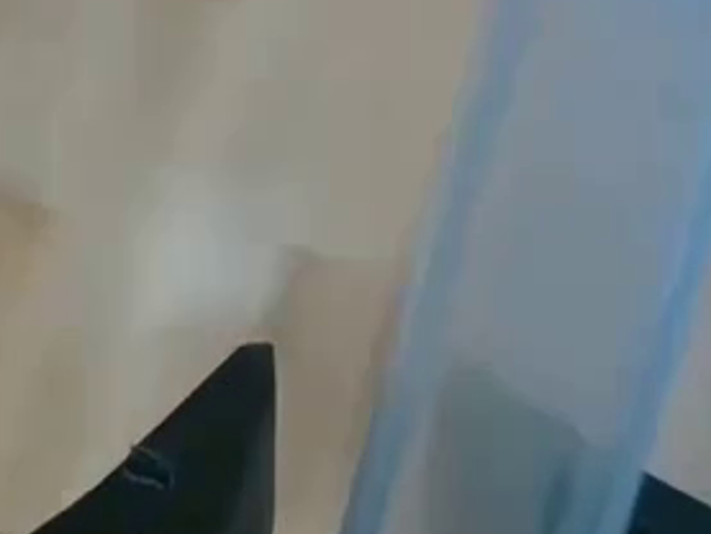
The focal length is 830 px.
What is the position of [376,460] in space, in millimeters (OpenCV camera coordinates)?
(7, 71, 311)

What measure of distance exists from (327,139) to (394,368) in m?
0.088

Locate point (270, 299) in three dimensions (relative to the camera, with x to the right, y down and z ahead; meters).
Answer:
(-0.032, 0.012, 0.309)

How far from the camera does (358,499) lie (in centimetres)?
31.0

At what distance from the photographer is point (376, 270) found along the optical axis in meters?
0.312

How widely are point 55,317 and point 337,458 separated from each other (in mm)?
117

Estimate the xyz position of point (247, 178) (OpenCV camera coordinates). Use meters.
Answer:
(-0.041, -0.033, 0.309)

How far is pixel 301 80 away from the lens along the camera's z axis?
0.311 meters

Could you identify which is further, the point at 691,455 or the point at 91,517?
the point at 691,455

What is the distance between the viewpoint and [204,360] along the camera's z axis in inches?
12.08

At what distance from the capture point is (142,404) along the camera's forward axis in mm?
305

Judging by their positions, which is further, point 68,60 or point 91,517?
point 68,60

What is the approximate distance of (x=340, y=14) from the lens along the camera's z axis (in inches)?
12.31

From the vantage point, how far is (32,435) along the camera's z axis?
30.3 cm

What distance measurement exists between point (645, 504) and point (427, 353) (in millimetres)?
243

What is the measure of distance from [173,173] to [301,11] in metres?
0.078

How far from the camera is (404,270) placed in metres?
0.312

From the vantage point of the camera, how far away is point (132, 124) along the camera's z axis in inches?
12.08

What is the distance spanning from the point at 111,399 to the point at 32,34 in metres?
0.141

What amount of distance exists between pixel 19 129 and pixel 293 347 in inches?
5.19

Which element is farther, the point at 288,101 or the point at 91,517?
the point at 288,101
